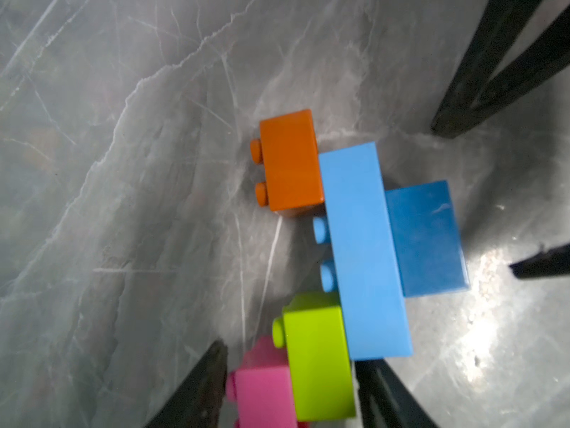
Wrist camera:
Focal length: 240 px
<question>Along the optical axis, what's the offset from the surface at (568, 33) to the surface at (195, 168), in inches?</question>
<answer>2.4</answer>
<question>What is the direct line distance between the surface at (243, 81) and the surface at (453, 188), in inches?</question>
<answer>4.4</answer>
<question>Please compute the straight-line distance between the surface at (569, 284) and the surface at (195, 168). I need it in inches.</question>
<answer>6.6</answer>
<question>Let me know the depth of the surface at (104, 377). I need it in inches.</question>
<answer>5.1</answer>
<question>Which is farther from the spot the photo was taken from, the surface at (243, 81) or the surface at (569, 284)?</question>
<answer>surface at (243, 81)</answer>
